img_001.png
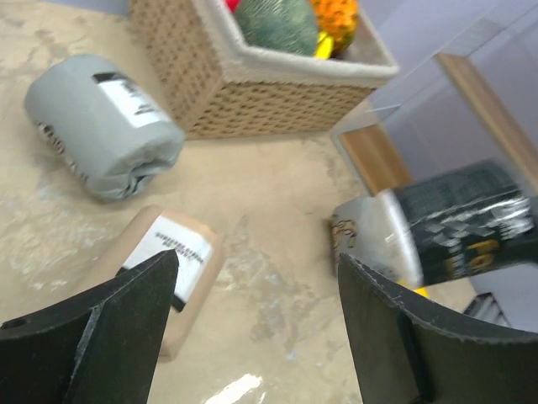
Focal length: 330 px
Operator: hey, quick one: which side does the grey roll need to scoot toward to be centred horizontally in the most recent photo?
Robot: right
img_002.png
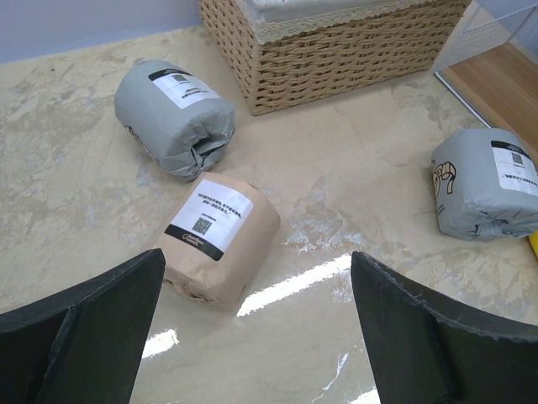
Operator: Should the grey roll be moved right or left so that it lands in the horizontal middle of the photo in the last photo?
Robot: right
